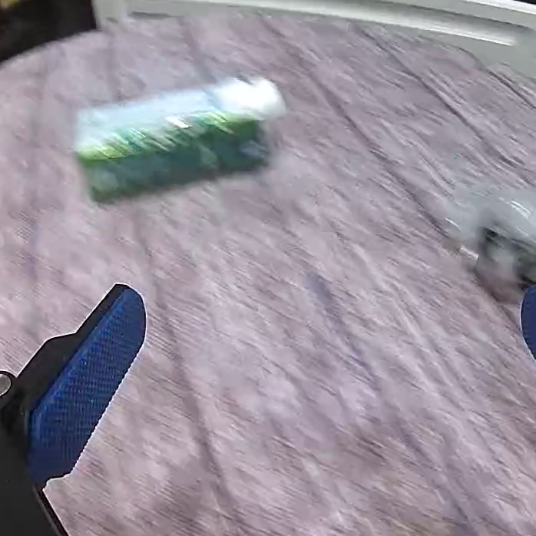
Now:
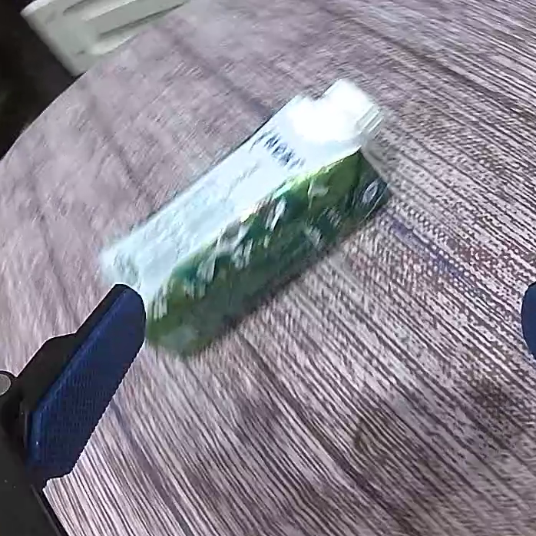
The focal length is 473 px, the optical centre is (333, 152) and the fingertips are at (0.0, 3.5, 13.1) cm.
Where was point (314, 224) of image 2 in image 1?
[212, 150]
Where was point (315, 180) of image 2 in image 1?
[224, 122]
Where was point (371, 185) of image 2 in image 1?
[255, 145]
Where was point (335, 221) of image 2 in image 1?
[226, 157]
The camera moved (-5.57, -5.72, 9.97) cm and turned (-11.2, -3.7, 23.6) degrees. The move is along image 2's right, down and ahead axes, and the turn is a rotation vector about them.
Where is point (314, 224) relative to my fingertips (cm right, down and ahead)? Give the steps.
Match in image 1: (212, 150)
Lens distortion: small
Corrected for the turn = (212, 150) rotated by (11.2, 3.7, -23.6) degrees = (233, 102)
Shift in y = 102 - 224 = -122 px
Pixels from centre = 102 - 152 = -50 px
Depth = (focal length · move down - pixels from centre · move ahead) / shift = (473 · (-5.72) - (-50) · 9.97) / (-122) = (-2705.56 - (-498.5)) / (-122) = -2207.06 / (-122) = 18.1 cm
Right of the camera = (x - centre x) · depth / focal length = (314 - 333) · 18.1 / 473 = -0.7 cm
Down from the camera = (y - centre y) · depth / focal length = (224 - 152) · 18.1 / 473 = 2.8 cm
Offset = (right, down, depth) - fingertips = (-0.7, 2.8, 18.1) - (0.0, 3.5, 13.1) = (-0.7, -0.7, 5.0) cm
If I closed now, would that point be between the fingertips? no
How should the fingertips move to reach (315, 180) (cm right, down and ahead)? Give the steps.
Match in image 1: (224, 122)
Lens distortion: small
Corrected for the turn = (224, 122) rotated by (11.2, 3.7, -23.6) degrees = (231, 72)
Shift in y = 72 - 180 = -108 px
Pixels from centre = 72 - 152 = -80 px
Depth = (focal length · move down - pixels from centre · move ahead) / shift = (473 · (-5.72) - (-80) · 9.97) / (-108) = (-2705.56 - (-797.6)) / (-108) = -1907.96 / (-108) = 17.7 cm
Right of the camera = (x - centre x) · depth / focal length = (315 - 333) · 17.7 / 473 = -0.7 cm
Down from the camera = (y - centre y) · depth / focal length = (180 - 152) · 17.7 / 473 = 1.0 cm
Offset = (right, down, depth) - fingertips = (-0.7, 1.0, 17.7) - (0.0, 3.5, 13.1) = (-0.7, -2.5, 4.6) cm
If I closed now, would that point be between the fingertips? no
